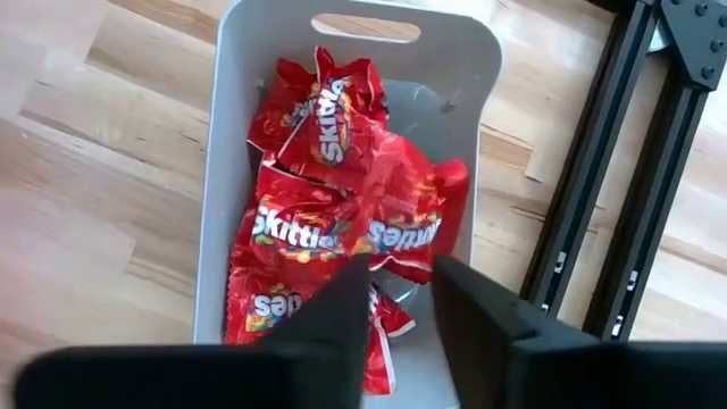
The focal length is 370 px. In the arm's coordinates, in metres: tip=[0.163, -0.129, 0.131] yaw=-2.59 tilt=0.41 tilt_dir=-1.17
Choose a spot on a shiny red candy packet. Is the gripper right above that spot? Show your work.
Shiny red candy packet: pixel (329, 149)
Spot straight below the gripper: (381, 247)
Gap right in the image: about -0.027 m
Gap up in the image: about 0.050 m
Image right, in the arm's axes = (cos(yaw), sin(yaw)) = (cos(-2.59), sin(-2.59)) = (-0.852, -0.524)
Image up, in the arm's axes = (-sin(yaw), cos(yaw)) = (0.524, -0.852)
Move = gap right * image right + gap up * image up = -0.027 * (-0.852, -0.524) + 0.050 * (0.524, -0.852) = (0.049, -0.028) m
New position = tip + move = (0.163, -0.129) + (0.049, -0.028) = (0.212, -0.157) m
Length of the move = sqrt(0.049^2 + (-0.028)^2) = 0.056 m
Lined up (within 0.02 m)? 0.056 >= 0.02, so no
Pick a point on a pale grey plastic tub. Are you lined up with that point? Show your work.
Pale grey plastic tub: pixel (440, 69)
Spot straight below the gripper: (381, 247)
Gap right in the image: about 0.036 m
Gap up in the image: about 0.103 m
Image right, in the arm's axes = (cos(yaw), sin(yaw)) = (cos(-2.59), sin(-2.59)) = (-0.852, -0.524)
Image up, in the arm's axes = (-sin(yaw), cos(yaw)) = (0.524, -0.852)
Move = gap right * image right + gap up * image up = 0.036 * (-0.852, -0.524) + 0.103 * (0.524, -0.852) = (0.023, -0.107) m
New position = tip + move = (0.163, -0.129) + (0.023, -0.107) = (0.186, -0.236) m
Length of the move = sqrt(0.023^2 + (-0.107)^2) = 0.109 m
Lined up (within 0.02 m)? 0.109 >= 0.02, so no
